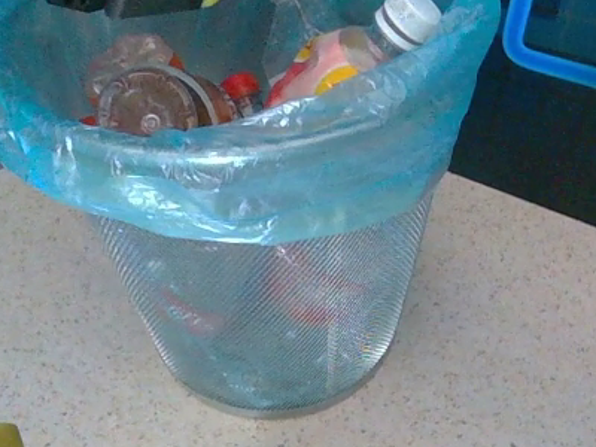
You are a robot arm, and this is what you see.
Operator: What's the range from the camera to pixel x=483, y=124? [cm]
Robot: That's 57 centimeters.
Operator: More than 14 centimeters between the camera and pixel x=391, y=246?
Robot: yes
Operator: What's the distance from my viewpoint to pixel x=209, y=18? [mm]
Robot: Approximately 430 millimeters.
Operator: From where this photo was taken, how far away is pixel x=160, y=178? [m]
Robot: 0.23 meters.
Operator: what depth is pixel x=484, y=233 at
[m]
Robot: Roughly 0.57 meters from the viewpoint.
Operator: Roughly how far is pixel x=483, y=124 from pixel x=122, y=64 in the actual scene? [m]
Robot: Approximately 0.36 meters.
